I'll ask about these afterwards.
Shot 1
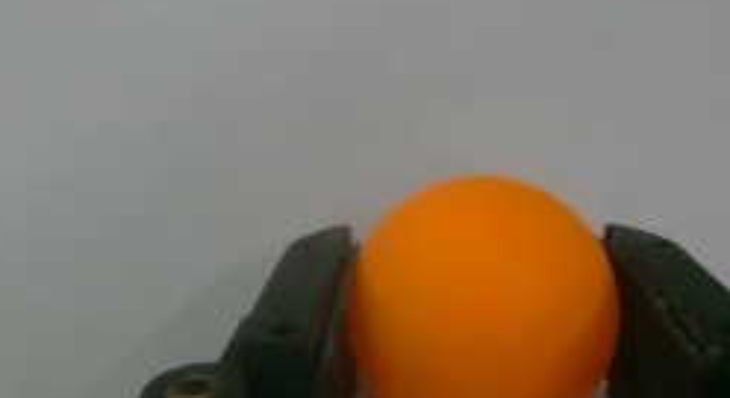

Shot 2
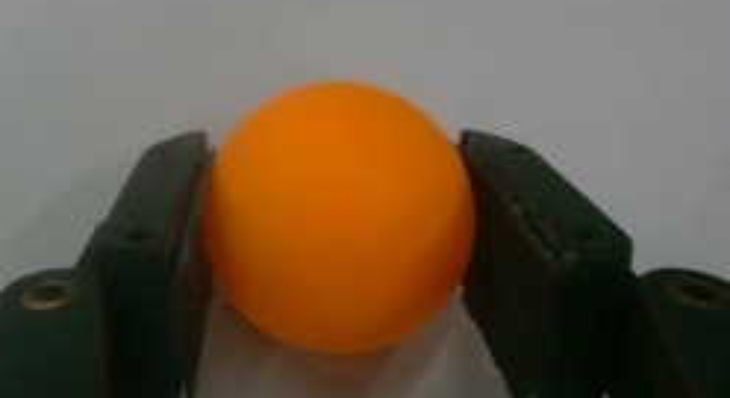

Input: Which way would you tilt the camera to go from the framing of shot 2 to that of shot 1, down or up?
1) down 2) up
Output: 2) up
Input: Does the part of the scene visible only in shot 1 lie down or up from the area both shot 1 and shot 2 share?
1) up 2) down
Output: 1) up
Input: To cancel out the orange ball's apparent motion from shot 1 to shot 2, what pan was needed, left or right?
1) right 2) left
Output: 2) left
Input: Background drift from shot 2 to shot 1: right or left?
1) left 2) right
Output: 2) right
